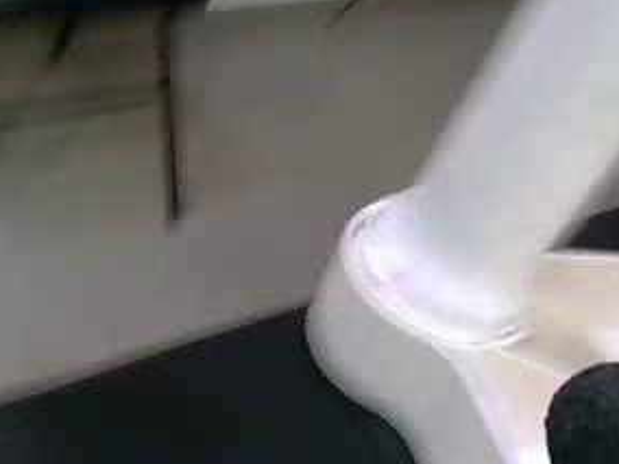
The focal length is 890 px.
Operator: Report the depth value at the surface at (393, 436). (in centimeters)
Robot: 31.9 cm.
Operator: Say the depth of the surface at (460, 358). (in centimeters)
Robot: 29.1 cm.
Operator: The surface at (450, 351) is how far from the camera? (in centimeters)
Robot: 29.1 cm.
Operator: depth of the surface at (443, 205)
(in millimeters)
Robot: 299 mm.
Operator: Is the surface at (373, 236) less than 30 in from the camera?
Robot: Yep.
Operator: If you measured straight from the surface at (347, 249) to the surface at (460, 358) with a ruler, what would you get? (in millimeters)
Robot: 56 mm.
